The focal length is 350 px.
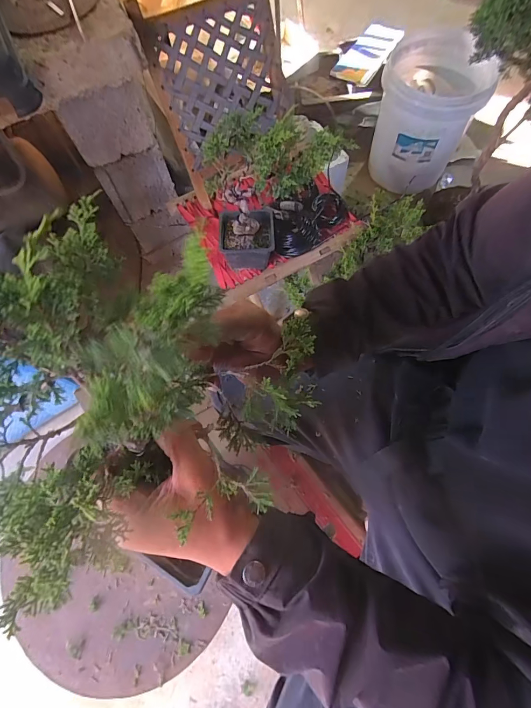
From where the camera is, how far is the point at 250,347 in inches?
11.42

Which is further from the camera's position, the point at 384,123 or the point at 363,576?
the point at 384,123

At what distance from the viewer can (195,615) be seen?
0.389 metres

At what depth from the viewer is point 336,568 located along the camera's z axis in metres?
0.255

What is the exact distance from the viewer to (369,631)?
228 millimetres

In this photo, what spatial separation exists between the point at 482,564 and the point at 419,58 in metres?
1.404

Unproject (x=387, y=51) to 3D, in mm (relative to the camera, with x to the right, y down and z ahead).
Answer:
(419, -1036, 1193)

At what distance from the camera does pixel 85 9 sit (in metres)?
0.576

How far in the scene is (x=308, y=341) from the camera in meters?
0.284

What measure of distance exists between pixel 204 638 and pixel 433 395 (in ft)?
1.263

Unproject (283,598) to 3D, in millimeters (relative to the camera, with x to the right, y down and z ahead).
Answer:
(12, 162, 231)

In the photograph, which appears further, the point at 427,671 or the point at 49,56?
the point at 49,56

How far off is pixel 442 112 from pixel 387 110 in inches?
6.19

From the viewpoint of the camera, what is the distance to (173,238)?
3.504ft

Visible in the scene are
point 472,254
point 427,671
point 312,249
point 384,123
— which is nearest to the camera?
point 427,671

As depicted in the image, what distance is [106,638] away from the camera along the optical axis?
0.391m

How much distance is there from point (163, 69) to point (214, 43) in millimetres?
112

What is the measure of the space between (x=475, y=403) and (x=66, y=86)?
75.6cm

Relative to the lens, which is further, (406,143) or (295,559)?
(406,143)

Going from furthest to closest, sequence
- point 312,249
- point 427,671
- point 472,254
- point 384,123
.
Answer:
point 384,123 → point 312,249 → point 472,254 → point 427,671

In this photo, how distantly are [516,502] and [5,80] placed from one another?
80.5cm

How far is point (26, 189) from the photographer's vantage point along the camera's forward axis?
1029 millimetres

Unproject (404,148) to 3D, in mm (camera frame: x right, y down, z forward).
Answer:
(433, -637, 1081)
